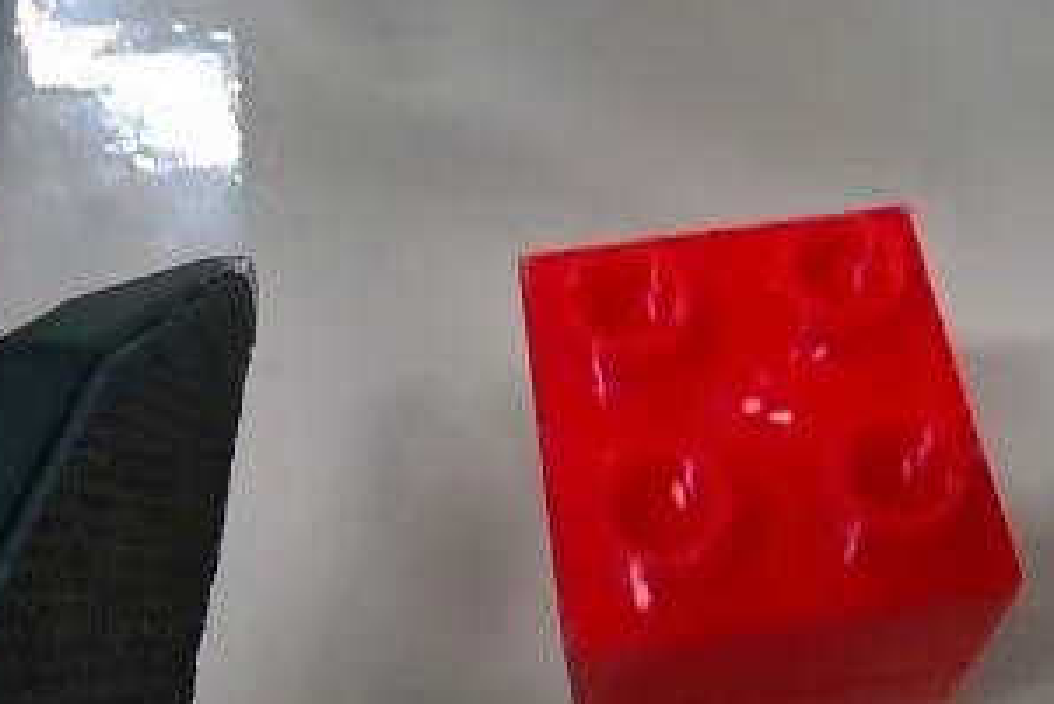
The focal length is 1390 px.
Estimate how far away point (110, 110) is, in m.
0.173
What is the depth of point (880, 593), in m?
0.099
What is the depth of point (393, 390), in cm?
14.5
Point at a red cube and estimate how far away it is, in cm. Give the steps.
Position in the image: (779, 527)
Edge pixels: (549, 517), (987, 459)
Size in pixels = √((987 − 549)² + (517 − 459)²) = 442 px
Physical size ≈ 3.3 cm
Depth = focal length × physical size / size in pixels = 1390 × 3.3 / 442 = 10.4 cm
